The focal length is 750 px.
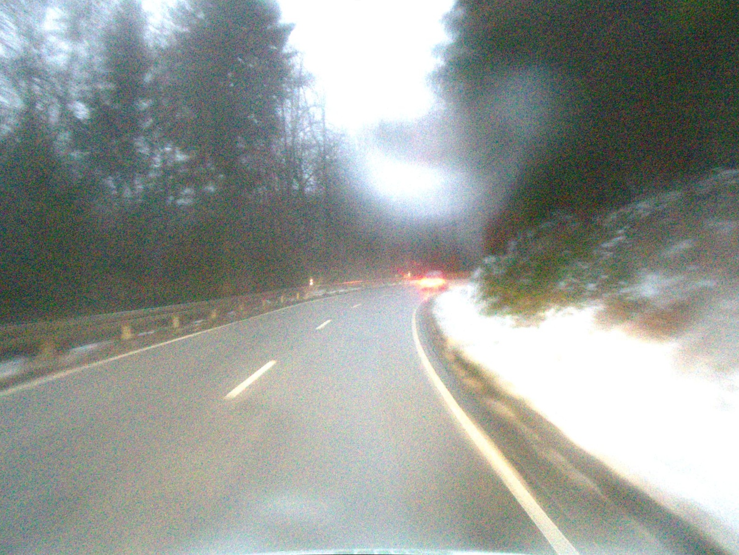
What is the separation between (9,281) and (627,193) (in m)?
18.2

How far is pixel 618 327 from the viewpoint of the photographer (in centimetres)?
1242

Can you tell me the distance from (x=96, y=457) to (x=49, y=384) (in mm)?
4710

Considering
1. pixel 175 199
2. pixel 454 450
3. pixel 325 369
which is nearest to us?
pixel 454 450

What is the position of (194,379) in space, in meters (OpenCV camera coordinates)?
(-2.70, 1.49, 11.46)

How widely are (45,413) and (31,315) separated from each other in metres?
14.0

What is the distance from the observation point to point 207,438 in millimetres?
7259

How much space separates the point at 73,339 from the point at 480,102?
569 inches

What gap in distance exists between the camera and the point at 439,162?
39684mm

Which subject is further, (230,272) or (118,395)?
(230,272)

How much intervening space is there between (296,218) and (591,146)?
40.2 m

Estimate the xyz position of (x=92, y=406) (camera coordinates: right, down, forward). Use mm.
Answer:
(-3378, 1501, 9033)

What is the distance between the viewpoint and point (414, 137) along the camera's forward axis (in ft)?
132

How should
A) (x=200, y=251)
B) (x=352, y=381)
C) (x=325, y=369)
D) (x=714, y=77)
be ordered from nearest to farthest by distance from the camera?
(x=352, y=381) < (x=325, y=369) < (x=714, y=77) < (x=200, y=251)

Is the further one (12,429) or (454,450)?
(12,429)

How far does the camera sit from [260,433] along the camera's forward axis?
764cm

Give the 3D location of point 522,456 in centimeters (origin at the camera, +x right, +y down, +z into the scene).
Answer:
(139, 155, 684)

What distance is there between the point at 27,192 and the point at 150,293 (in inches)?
214

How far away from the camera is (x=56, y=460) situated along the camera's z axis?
6.38 metres

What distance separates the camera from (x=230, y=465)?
6.42 m

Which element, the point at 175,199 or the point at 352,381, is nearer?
the point at 352,381

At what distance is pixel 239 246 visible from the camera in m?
44.1

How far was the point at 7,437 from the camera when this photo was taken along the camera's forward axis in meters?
7.20
